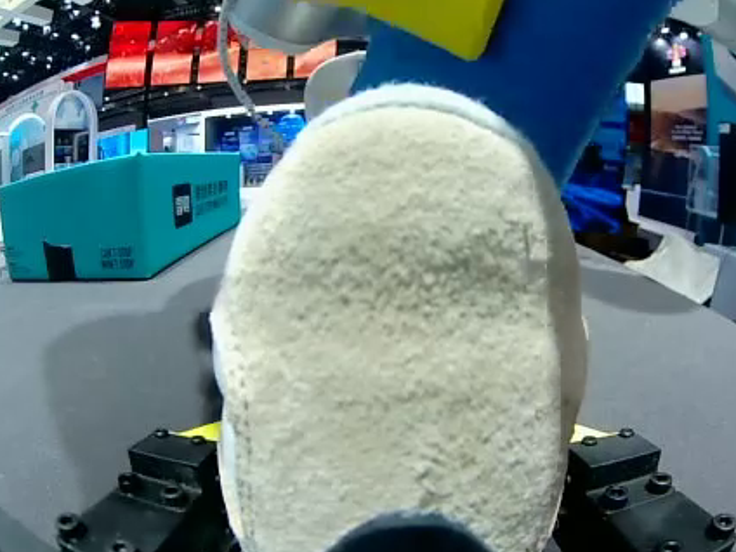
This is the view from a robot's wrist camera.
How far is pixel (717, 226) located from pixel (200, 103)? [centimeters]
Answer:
600.2
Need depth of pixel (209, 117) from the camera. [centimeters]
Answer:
462.5
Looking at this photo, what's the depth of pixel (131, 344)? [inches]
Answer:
9.0
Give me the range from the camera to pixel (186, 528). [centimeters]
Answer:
5.1
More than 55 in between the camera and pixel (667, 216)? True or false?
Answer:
True.
